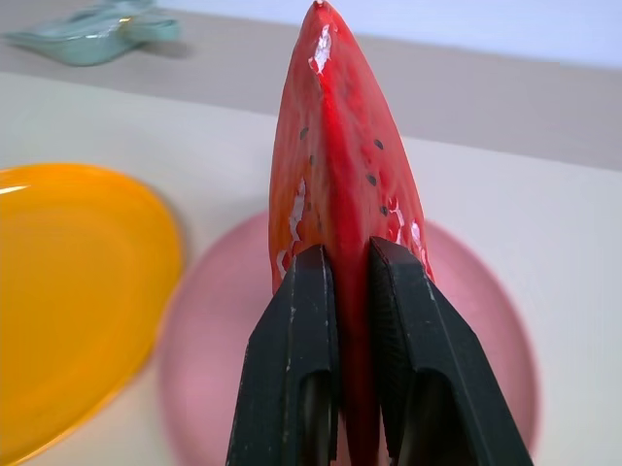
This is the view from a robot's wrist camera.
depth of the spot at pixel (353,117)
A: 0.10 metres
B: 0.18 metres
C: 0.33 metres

A

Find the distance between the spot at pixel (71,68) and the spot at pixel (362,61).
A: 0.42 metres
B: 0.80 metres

A

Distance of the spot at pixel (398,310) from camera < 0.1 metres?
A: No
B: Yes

B

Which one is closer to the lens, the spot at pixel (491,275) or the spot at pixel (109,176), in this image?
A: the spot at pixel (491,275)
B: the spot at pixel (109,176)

A

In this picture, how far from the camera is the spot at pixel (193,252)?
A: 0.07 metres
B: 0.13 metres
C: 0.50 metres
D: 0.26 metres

D

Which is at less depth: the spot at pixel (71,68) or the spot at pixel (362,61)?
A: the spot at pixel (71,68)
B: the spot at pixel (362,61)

B

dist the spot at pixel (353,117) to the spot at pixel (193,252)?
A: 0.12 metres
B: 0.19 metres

B

